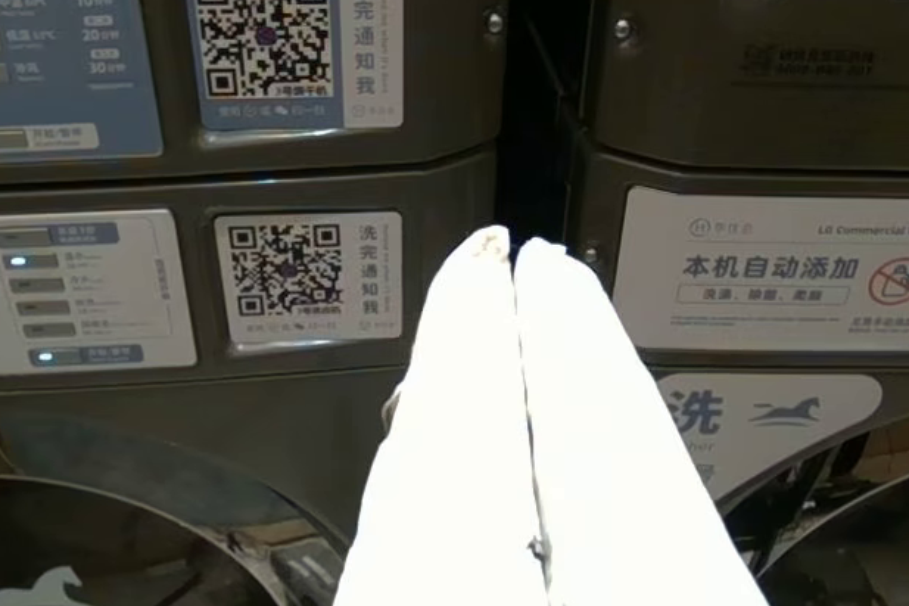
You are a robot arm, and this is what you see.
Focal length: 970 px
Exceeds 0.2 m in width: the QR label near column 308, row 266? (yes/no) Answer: no
